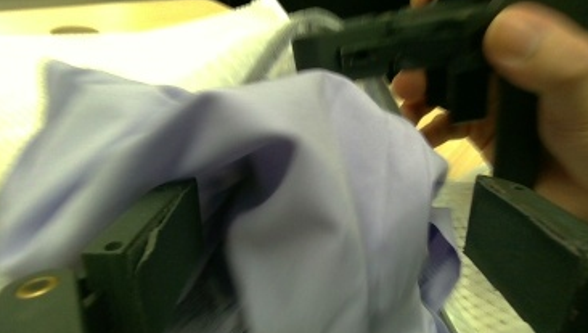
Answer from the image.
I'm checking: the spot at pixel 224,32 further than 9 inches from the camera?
yes

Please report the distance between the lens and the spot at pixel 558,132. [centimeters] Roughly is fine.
15

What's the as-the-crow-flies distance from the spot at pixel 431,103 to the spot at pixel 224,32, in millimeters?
373

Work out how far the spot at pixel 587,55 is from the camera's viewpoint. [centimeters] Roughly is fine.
12

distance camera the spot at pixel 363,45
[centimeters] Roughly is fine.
15

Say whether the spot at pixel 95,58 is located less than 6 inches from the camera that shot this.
no

